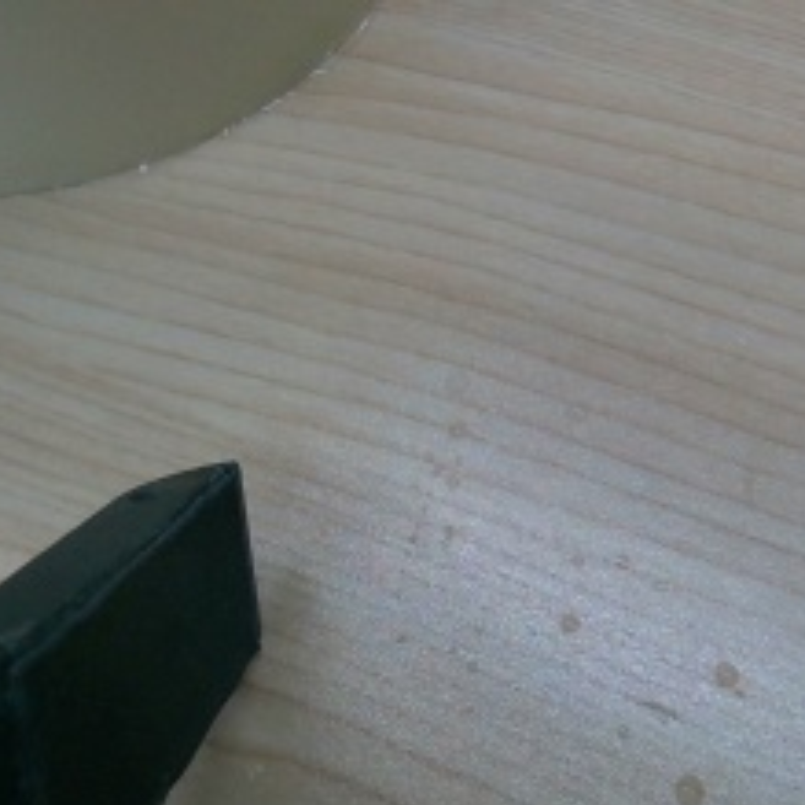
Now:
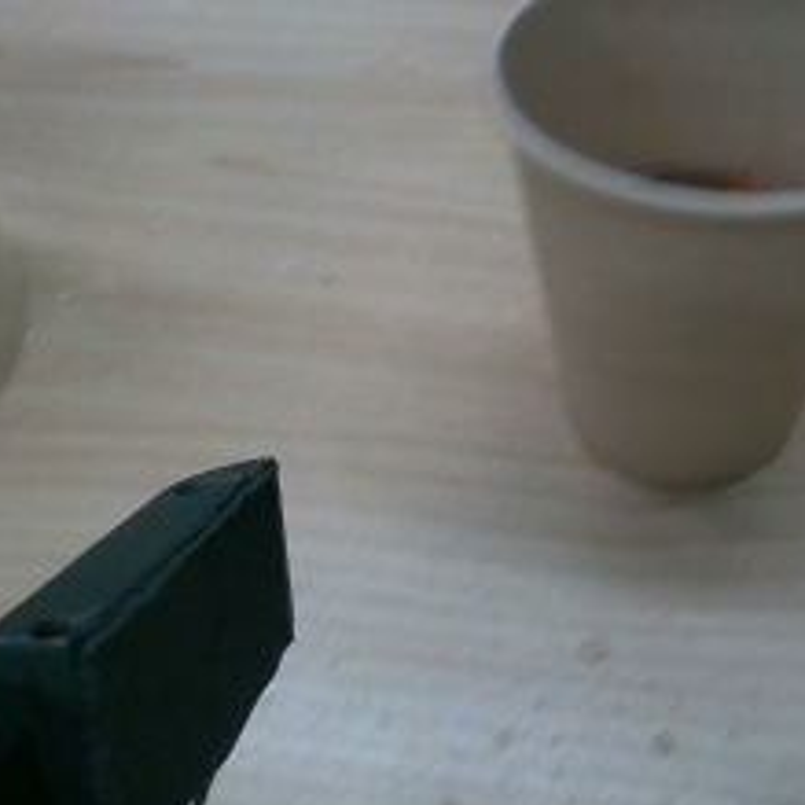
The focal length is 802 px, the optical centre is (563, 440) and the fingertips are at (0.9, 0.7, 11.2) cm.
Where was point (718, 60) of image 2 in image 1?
out of view
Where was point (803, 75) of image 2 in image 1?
out of view
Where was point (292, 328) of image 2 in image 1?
[745, 8]
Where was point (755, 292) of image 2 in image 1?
out of view
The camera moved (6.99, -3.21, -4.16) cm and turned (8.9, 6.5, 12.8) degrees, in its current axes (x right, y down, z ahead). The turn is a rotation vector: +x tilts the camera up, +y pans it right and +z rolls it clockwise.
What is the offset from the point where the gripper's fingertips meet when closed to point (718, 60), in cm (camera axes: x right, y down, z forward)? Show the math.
Match in image 1: out of view, so can't triangulate
Estimated depth ≈ 15.4 cm
Right of the camera = (x - centre x) × depth / focal length = (718 - 563) × 15.4 / 802 = 3.0 cm
Down from the camera = (y - centre y) × depth / focal length = (60 - 440) × 15.4 / 802 = -7.3 cm
Offset = (right, down, depth) - fingertips = (3.0, -7.3, 15.4) - (0.9, 0.7, 11.2) = (2.1, -8.0, 4.2) cm
Between the fingers? no
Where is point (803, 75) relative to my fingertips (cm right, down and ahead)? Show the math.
Match in image 1: out of view, so can't triangulate
Estimated depth ≈ 15.1 cm
Right of the camera = (x - centre x) × depth / focal length = (803 - 563) × 15.1 / 802 = 4.5 cm
Down from the camera = (y - centre y) × depth / focal length = (75 - 440) × 15.1 / 802 = -6.9 cm
Offset = (right, down, depth) - fingertips = (4.5, -6.9, 15.1) - (0.9, 0.7, 11.2) = (3.6, -7.6, 3.9) cm
Between the fingers? no
